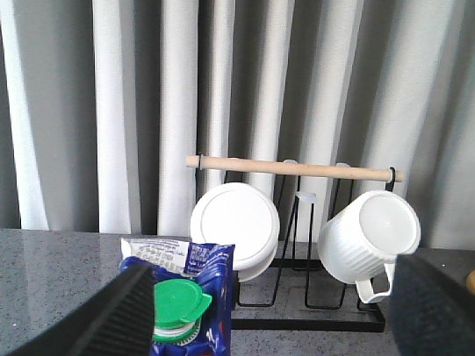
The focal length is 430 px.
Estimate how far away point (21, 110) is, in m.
0.55
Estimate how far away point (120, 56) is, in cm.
53.7
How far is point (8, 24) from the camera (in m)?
0.51
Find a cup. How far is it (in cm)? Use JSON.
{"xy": [362, 241], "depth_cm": 42.1}
